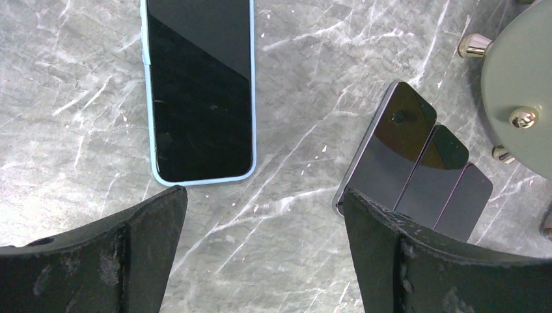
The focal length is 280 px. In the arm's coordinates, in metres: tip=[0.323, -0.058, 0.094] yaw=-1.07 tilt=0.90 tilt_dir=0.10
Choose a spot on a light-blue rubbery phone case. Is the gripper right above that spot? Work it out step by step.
Light-blue rubbery phone case: pixel (215, 180)
Where the gripper would land: (226, 174)
Error right in the image: about -0.008 m
Error up in the image: about -0.005 m
Image right, in the arm's axes = (cos(yaw), sin(yaw)) = (cos(-1.07), sin(-1.07)) = (0.480, -0.877)
Image up, in the arm's axes = (-sin(yaw), cos(yaw)) = (0.877, 0.480)
Move = error right * image right + error up * image up = -0.008 * (0.480, -0.877) + (-0.005) * (0.877, 0.480) = (-0.008, 0.005) m
New position = tip + move = (0.323, -0.058) + (-0.008, 0.005) = (0.315, -0.053) m
Length of the move = sqrt((-0.008)^2 + 0.005^2) = 0.009 m
Lined up (within 0.02 m)? 0.009 < 0.02, so yes
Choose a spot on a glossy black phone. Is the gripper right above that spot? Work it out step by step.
Glossy black phone: pixel (445, 154)
Where the gripper would land: (226, 174)
Error right in the image: about 0.251 m
Error up in the image: about 0.009 m
Image right, in the arm's axes = (cos(yaw), sin(yaw)) = (cos(-1.07), sin(-1.07)) = (0.480, -0.877)
Image up, in the arm's axes = (-sin(yaw), cos(yaw)) = (0.877, 0.480)
Move = error right * image right + error up * image up = 0.251 * (0.480, -0.877) + 0.009 * (0.877, 0.480) = (0.128, -0.216) m
New position = tip + move = (0.323, -0.058) + (0.128, -0.216) = (0.451, -0.274) m
Length of the move = sqrt(0.128^2 + (-0.216)^2) = 0.251 m
Lined up (within 0.02 m)? 0.251 >= 0.02, so no
